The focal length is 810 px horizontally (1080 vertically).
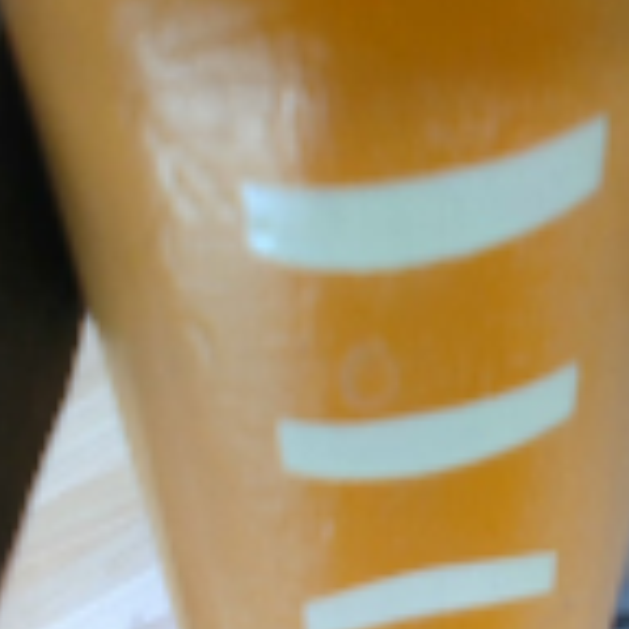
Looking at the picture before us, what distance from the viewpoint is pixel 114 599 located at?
433mm

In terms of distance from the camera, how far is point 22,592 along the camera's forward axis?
417 mm

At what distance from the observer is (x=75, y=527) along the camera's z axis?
393mm

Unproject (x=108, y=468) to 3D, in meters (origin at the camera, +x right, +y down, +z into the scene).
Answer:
(-0.092, 0.051, 0.371)

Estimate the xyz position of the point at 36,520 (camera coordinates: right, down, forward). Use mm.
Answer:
(-128, 71, 386)

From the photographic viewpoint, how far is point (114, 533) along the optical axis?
400 millimetres

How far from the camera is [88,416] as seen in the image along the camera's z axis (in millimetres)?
350

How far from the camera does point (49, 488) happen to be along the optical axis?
0.374 meters

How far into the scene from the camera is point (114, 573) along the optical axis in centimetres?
41.9

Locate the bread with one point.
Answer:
[396, 252]

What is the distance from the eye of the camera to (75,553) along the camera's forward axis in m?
0.405
